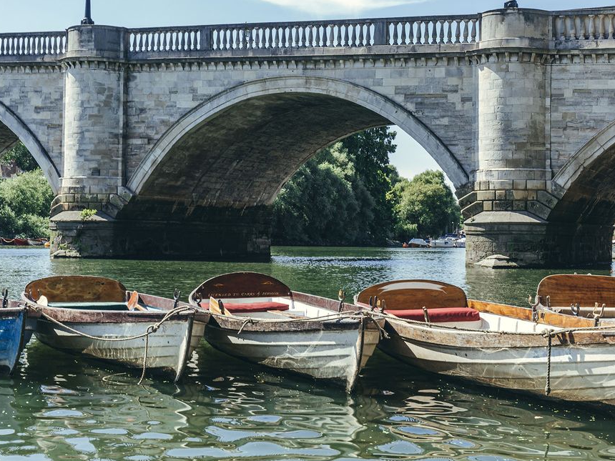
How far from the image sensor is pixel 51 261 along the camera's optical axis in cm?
2695

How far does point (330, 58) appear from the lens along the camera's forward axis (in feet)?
78.6

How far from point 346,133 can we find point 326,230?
19848mm

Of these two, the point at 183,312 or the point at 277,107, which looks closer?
the point at 183,312

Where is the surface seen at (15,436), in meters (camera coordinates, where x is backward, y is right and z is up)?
(-7.10, -2.10, -1.48)

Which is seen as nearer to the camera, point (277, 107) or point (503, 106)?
point (503, 106)

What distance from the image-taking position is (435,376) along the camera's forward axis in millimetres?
9329

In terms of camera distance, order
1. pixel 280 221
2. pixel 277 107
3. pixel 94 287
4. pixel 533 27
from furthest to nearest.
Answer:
pixel 280 221
pixel 277 107
pixel 533 27
pixel 94 287

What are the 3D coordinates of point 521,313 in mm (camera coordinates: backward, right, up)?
(-10481, 2298, -890)

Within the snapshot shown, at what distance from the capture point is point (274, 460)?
645 cm

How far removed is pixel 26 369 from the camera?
9.96 metres

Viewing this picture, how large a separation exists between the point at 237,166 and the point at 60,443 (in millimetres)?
24025

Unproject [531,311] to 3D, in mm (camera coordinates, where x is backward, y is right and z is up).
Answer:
(-10089, 2316, -835)

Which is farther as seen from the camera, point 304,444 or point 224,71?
point 224,71

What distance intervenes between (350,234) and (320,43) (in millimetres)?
28926

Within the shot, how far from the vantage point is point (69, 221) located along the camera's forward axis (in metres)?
26.7

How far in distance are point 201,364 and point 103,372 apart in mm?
1030

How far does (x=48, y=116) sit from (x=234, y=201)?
7136mm

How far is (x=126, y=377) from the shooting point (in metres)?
9.52

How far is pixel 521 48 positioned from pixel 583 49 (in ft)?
4.51

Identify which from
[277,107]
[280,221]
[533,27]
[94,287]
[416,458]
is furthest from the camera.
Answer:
[280,221]

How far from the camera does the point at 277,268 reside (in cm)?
2801

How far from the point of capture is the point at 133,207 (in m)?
27.5
